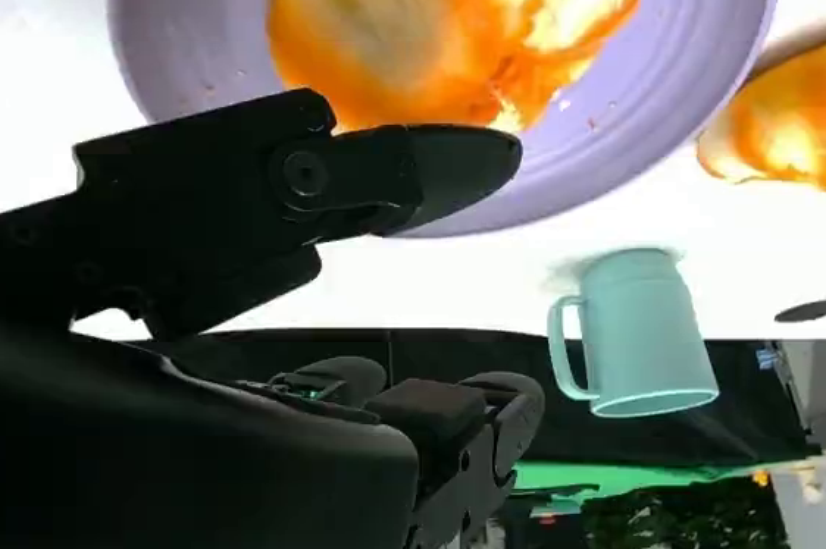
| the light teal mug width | 0.093 m |
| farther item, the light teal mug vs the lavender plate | the light teal mug |
